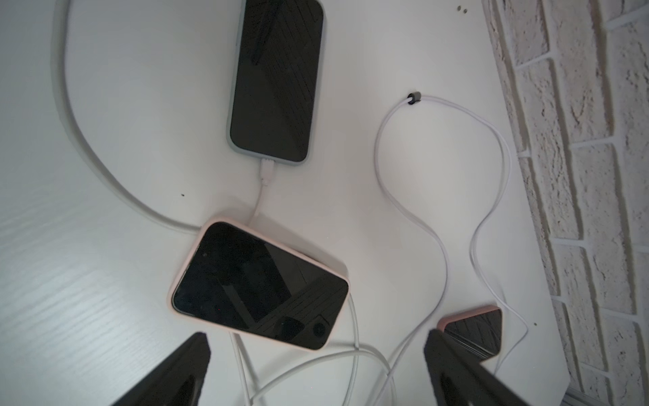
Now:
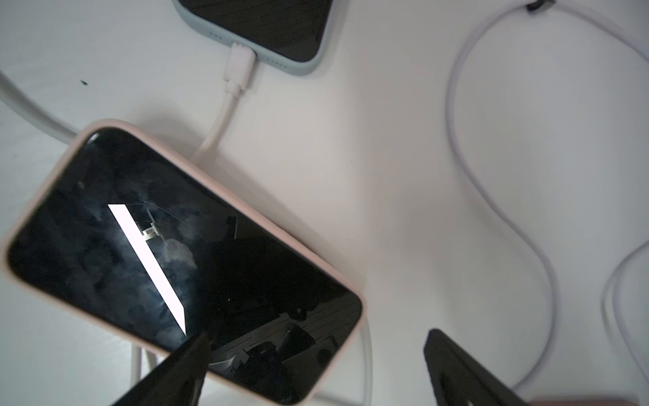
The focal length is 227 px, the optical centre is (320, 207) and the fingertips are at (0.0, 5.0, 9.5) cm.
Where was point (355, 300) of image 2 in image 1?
[344, 283]
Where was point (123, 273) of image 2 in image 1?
[228, 297]
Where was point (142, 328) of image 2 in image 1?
[240, 324]
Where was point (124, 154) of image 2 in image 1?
[224, 233]
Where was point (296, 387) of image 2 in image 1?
[319, 340]
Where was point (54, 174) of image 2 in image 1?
[192, 252]
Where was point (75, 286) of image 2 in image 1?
[205, 309]
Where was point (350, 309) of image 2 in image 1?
[342, 289]
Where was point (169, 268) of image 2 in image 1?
[250, 288]
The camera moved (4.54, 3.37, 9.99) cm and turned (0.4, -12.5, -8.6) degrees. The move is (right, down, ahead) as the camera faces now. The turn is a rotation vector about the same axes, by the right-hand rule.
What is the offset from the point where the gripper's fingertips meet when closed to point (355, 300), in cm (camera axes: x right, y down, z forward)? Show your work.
Match in image 1: (344, 283)
Lens distortion: small, but non-square pixels can throw off triangulation
Estimated depth ~ 13.4 cm
Right of the camera ~ 2.1 cm
Down from the camera ~ 5.1 cm
Offset = (right, down, depth) - fingertips = (2.1, 5.1, 13.4) - (0.0, 5.0, 9.5) = (2.1, 0.1, 3.9) cm
Between the fingers? no
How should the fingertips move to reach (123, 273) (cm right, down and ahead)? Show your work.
Match in image 1: (228, 297)
Lens distortion: small
Corrected for the turn = (228, 297) rotated by (-0.4, 12.5, 8.6) degrees = (270, 283)
Disparity in x = 270 - 123 = 147 px
Pixels from centre = 270 - 320 = -50 px
Depth = (focal length * move right - pixels from centre * move ahead) / disparity = (227 * 4.54 - (-50) * 9.99) / 147 = (1030.58 - (-499.5)) / 147 = 1530.08 / 147 = 10.4 cm
Right of the camera ~ -9.0 cm
Down from the camera ~ 2.8 cm
Offset = (right, down, depth) - fingertips = (-9.0, 2.8, 10.4) - (0.0, 5.0, 9.5) = (-9.0, -2.2, 0.9) cm
Between the fingers? no
